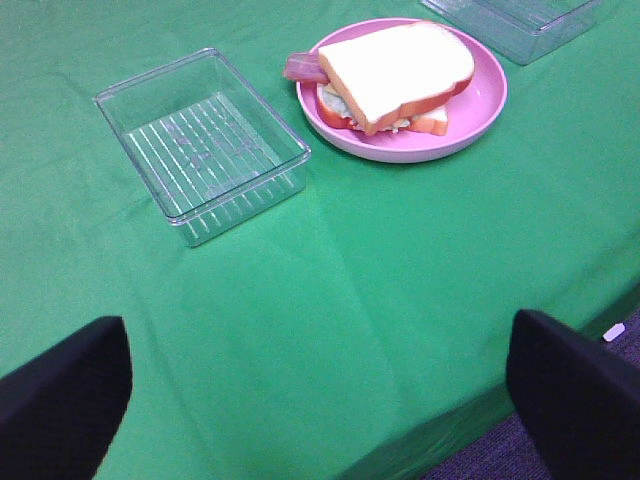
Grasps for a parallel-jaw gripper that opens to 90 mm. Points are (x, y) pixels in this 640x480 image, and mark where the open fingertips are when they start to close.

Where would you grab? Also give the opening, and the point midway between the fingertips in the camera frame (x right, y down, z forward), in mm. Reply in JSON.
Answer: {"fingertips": [[237, 132], [287, 111]], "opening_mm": 56, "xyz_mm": [-55, -96, 492]}

